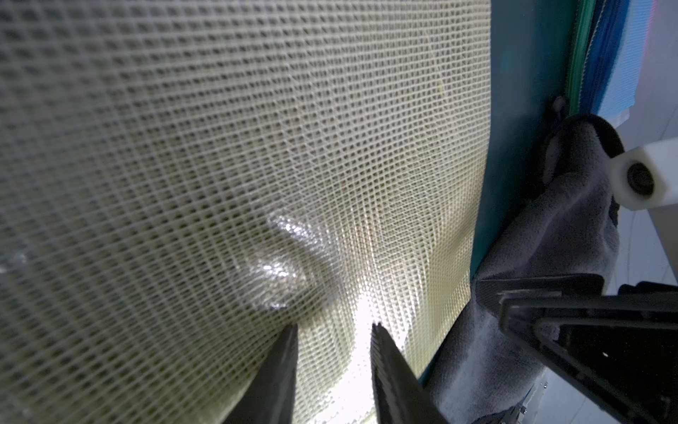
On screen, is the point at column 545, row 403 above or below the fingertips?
Below

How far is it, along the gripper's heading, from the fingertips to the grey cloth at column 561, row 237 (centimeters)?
Approx. 9.9 centimeters

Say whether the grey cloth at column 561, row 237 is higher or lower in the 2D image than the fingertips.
Higher

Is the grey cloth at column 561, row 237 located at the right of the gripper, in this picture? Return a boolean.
True

